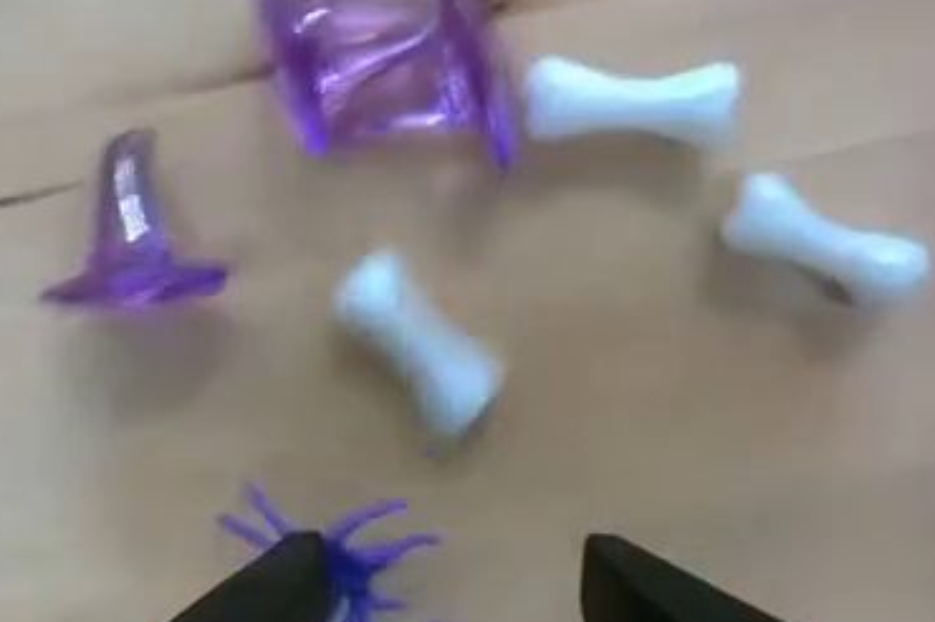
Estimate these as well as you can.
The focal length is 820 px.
[request] Would the small white bone at (675, 107) have to shift left in the image to move horizontally toward the purple spider at (355, 565)?
A. yes
B. no
[reply] A.
[request] If a cloth were dragged sideways across the view toward the right, which would be the final one it met, the small white bone at (675, 107) or the purple spider at (355, 565)?
A. the small white bone
B. the purple spider
[reply] A.
